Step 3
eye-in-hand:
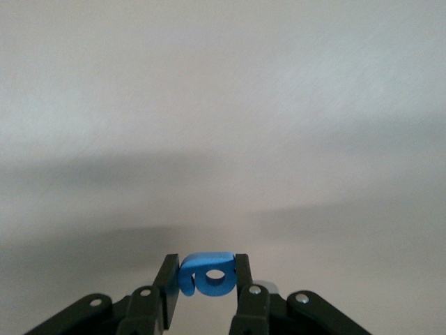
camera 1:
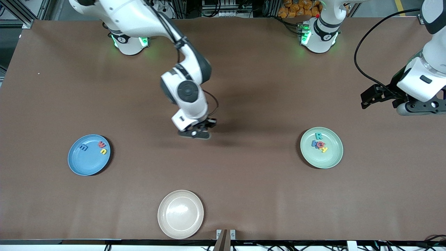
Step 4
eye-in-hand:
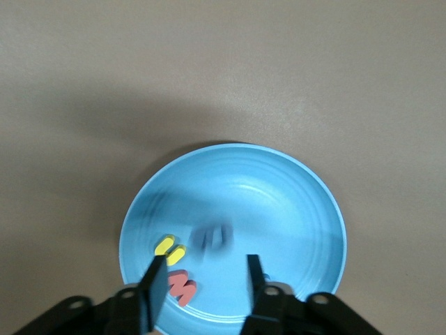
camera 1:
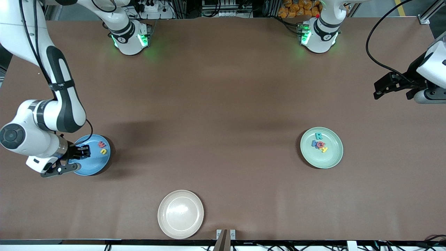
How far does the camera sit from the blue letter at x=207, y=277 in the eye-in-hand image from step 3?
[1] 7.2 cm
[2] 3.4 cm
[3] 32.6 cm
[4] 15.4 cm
4
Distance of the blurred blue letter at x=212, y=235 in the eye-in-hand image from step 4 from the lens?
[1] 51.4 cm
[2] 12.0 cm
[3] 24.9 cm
3
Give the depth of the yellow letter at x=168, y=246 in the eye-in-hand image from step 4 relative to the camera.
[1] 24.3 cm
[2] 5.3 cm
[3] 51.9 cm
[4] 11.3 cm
1
